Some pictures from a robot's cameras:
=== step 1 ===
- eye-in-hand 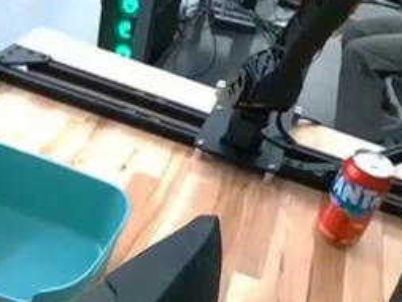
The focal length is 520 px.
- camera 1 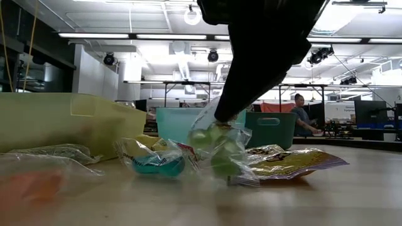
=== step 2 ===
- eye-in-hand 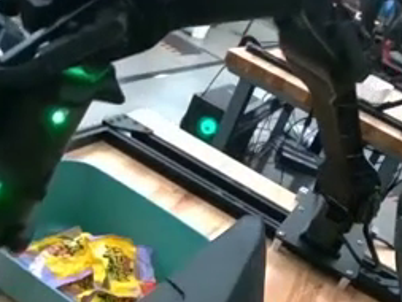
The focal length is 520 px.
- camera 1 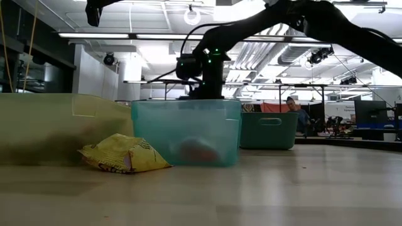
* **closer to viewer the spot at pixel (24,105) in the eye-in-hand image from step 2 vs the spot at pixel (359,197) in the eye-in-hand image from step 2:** spot at pixel (24,105) in the eye-in-hand image from step 2
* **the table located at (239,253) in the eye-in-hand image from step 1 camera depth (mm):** 618
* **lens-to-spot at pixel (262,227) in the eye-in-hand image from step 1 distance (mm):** 660
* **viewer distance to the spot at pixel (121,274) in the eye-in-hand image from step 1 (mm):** 79
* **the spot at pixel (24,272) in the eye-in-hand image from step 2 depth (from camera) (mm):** 452
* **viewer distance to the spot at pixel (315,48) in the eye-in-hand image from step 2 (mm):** 453
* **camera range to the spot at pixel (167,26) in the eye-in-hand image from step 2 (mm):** 332
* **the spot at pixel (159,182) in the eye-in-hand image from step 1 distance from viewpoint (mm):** 694
